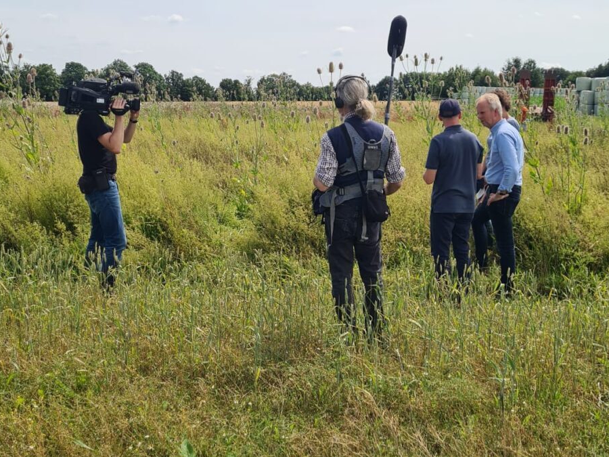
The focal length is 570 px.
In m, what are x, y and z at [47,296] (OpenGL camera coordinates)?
(-1.87, -0.49, -4.18)

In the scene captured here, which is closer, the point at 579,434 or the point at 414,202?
the point at 579,434

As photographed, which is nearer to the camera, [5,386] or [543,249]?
[5,386]

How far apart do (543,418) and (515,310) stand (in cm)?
111

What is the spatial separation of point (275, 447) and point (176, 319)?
4.73ft

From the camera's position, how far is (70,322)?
12.9 ft

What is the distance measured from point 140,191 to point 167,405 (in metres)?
4.05

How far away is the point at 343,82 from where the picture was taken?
3.69 m

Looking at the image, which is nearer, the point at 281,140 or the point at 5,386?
the point at 5,386

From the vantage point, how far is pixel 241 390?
131 inches

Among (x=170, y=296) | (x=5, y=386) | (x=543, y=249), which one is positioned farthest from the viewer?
(x=543, y=249)

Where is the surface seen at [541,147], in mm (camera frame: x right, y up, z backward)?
(3655, 1241, -8758)

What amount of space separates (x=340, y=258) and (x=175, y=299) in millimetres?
1422

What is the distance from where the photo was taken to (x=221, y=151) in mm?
9860

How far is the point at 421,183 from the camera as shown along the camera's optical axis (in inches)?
279

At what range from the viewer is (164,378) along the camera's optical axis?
11.4 ft

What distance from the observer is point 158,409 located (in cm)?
312

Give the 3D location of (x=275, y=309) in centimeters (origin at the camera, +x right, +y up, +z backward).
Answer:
(-21, -58, -408)

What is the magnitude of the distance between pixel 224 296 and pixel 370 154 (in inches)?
56.5

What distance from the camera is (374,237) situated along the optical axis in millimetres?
3806

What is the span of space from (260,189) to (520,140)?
312 centimetres

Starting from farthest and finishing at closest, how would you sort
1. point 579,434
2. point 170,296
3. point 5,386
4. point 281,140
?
point 281,140 → point 170,296 → point 5,386 → point 579,434

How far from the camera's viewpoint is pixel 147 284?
454 centimetres
